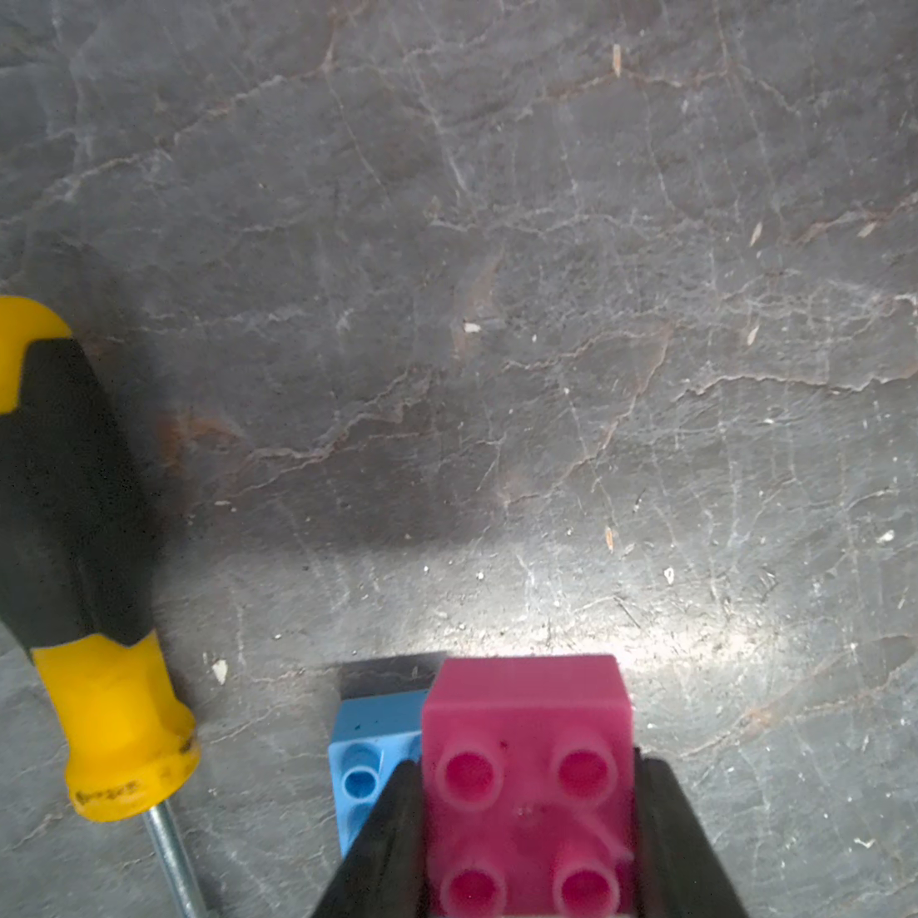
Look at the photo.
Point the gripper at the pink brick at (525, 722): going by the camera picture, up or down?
Up
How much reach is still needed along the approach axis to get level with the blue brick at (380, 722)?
Around 41 mm
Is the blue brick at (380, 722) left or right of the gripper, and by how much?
37 mm left
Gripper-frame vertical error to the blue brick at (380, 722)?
28 mm down
